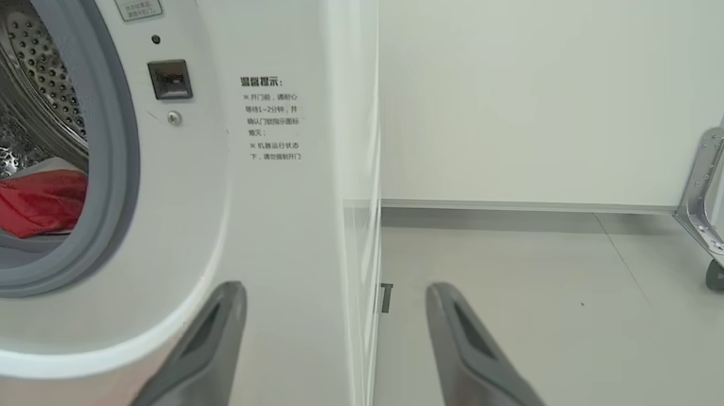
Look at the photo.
### How much farther than the point at (56, 387) is the point at (565, 280) from the camera?
roughly 433 millimeters

### distance from camera to the point at (165, 236)?
roughly 286 millimeters

### Which one is more distant from the lens: the point at (257, 405) or the point at (397, 250)?
the point at (397, 250)

### The point at (171, 209) and the point at (243, 39): which of them is farther from the lens?
the point at (171, 209)

### Could you tell me how far apart the point at (257, 405) and the point at (171, 209) really are?
roughly 167 millimeters

